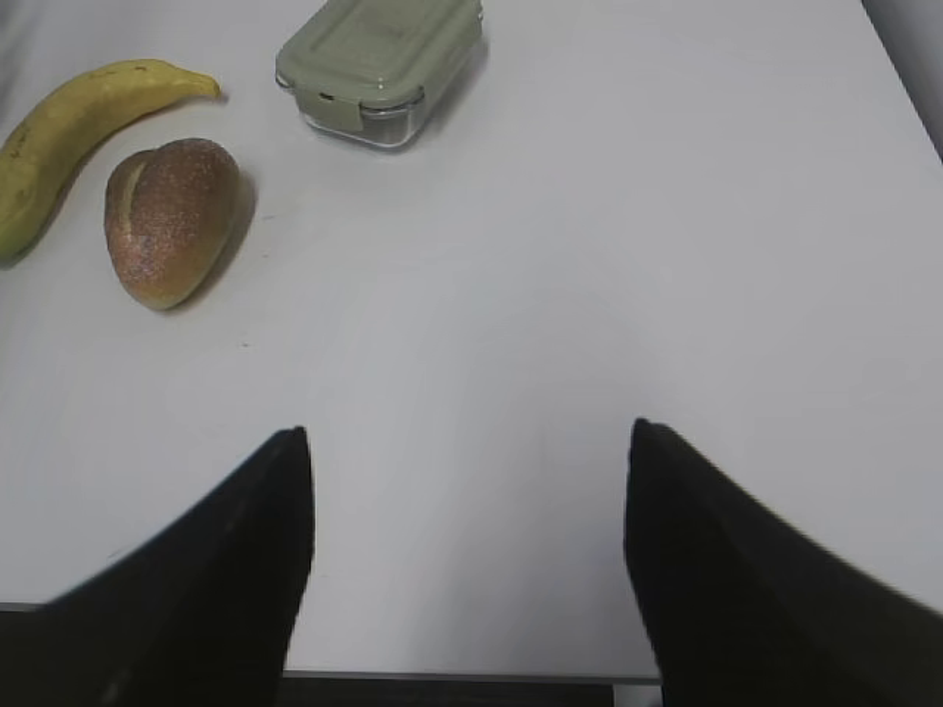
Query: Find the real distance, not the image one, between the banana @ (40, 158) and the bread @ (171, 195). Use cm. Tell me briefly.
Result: That's roughly 12.8 cm.
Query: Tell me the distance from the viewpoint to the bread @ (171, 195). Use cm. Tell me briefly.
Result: Maybe 38.6 cm.
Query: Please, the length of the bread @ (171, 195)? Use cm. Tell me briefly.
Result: Around 9.6 cm long.
